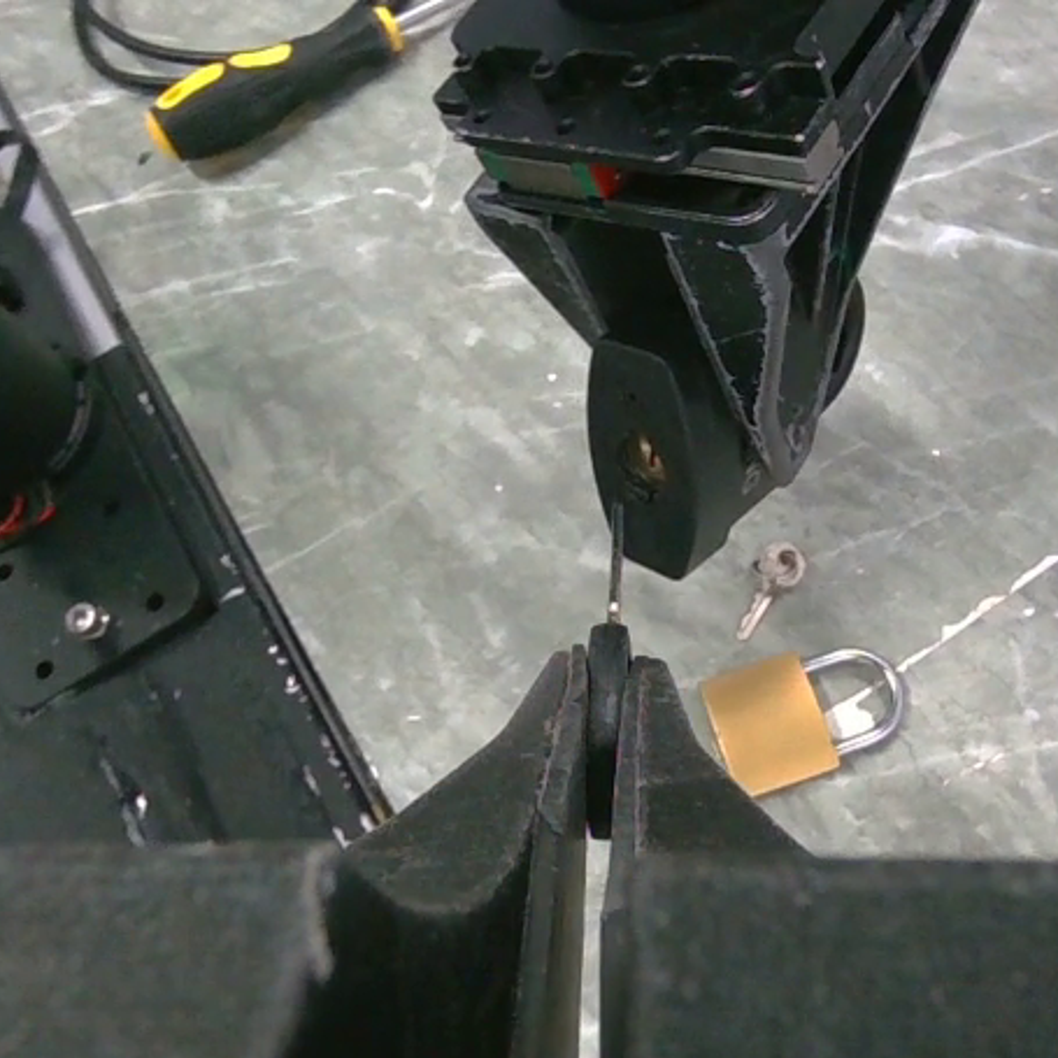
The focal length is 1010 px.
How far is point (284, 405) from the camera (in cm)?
35.8
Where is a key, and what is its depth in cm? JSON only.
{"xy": [780, 568], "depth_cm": 31.6}
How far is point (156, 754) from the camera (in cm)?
31.6
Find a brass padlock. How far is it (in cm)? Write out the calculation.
Pixel: (773, 731)
Opposite edges: (791, 656), (829, 771)
Size in pixels = √((829 − 791)² + (771 − 656)²) = 121 px
True size ≈ 3.5 cm
Distance from the camera = focal length × true size / size in pixels = 1010 × 3.5 / 121 = 29.2 cm
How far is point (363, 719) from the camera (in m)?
0.316
